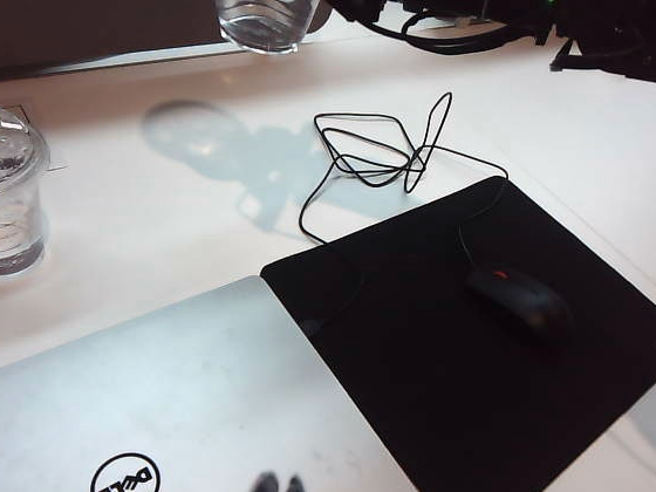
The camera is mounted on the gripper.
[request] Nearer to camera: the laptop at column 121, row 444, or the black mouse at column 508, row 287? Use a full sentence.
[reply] Depth-wise, of the laptop at column 121, row 444 and the black mouse at column 508, row 287, the nearer is the laptop.
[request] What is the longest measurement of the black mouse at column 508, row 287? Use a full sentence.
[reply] The real-world length of the black mouse at column 508, row 287 comes to approximately 10.2 cm.
